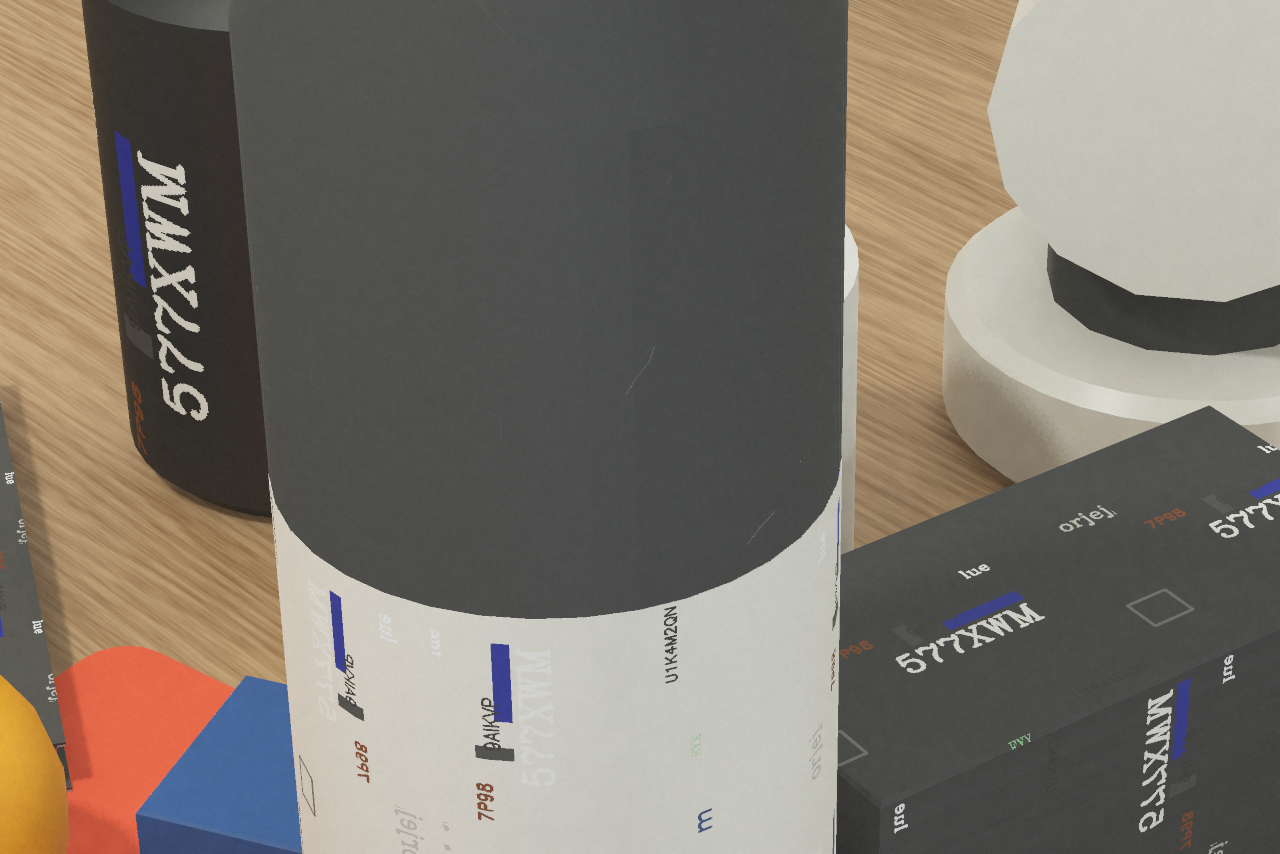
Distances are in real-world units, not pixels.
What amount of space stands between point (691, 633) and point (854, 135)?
0.472 meters

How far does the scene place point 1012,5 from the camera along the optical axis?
3.378 feet

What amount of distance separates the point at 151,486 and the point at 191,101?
0.372 feet

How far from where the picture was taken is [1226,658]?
632mm

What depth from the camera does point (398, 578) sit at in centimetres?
50.1

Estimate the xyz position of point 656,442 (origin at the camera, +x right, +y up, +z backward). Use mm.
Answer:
(2, -2, -485)

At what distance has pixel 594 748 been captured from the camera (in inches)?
20.10

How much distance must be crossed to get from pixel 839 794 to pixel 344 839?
10.4cm

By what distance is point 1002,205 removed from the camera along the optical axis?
92.6 cm

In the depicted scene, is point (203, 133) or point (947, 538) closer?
point (947, 538)

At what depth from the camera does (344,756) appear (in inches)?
20.83

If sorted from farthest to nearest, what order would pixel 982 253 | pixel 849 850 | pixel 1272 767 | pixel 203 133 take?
pixel 982 253, pixel 203 133, pixel 1272 767, pixel 849 850

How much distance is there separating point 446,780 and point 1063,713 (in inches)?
5.64

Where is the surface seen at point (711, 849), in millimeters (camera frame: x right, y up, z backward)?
(11, -64, -529)

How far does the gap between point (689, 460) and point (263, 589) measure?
0.307 metres

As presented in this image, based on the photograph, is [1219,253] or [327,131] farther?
[1219,253]

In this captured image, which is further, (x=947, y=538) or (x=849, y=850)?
(x=947, y=538)

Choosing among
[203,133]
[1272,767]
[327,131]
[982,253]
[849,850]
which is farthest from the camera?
[982,253]

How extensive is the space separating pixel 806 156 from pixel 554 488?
0.058 m

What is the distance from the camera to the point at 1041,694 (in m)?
0.621

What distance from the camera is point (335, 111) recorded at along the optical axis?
46.4cm

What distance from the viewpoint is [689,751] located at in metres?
0.516

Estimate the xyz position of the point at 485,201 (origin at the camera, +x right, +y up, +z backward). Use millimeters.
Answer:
(-21, 30, -462)
